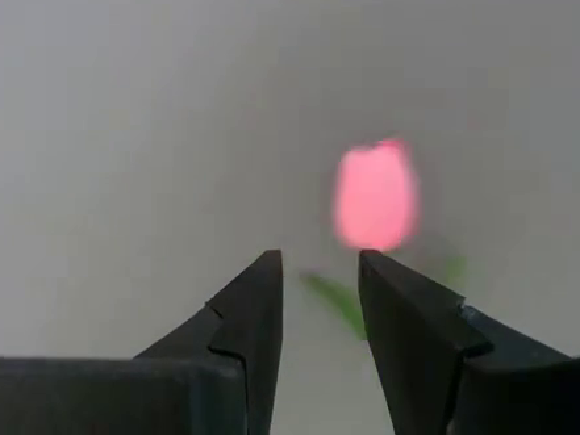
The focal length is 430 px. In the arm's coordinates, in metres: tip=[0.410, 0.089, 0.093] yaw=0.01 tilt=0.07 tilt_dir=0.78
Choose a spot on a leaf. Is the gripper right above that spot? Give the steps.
Leaf: at (337, 295)
Where the gripper would land: (295, 190)
Error right in the image: about 0.020 m
Error up in the image: about -0.053 m
Image right, in the arm's axes = (cos(yaw), sin(yaw)) = (cos(0.01), sin(0.01)) = (1.000, 0.010)
Image up, in the arm's axes = (-sin(yaw), cos(yaw)) = (-0.010, 1.000)
Move = error right * image right + error up * image up = 0.020 * (1.000, 0.010) + (-0.053) * (-0.010, 1.000) = (0.021, -0.053) m
New position = tip + move = (0.410, 0.089) + (0.021, -0.053) = (0.431, 0.036) m
Length of the move = sqrt(0.021^2 + (-0.053)^2) = 0.057 m
Lined up (within 0.02 m)? 0.057 >= 0.02, so no
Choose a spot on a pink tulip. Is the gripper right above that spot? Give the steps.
Pink tulip: at (378, 187)
Where the gripper would land: (295, 190)
Error right in the image: about 0.036 m
Error up in the image: about 0.001 m
Image right, in the arm's axes = (cos(yaw), sin(yaw)) = (cos(0.01), sin(0.01)) = (1.000, 0.010)
Image up, in the arm's axes = (-sin(yaw), cos(yaw)) = (-0.010, 1.000)
Move = error right * image right + error up * image up = 0.036 * (1.000, 0.010) + 0.001 * (-0.010, 1.000) = (0.036, 0.001) m
New position = tip + move = (0.410, 0.089) + (0.036, 0.001) = (0.446, 0.090) m
Length of the move = sqrt(0.036^2 + 0.001^2) = 0.036 m
Lined up (within 0.02 m)? 0.036 >= 0.02, so no
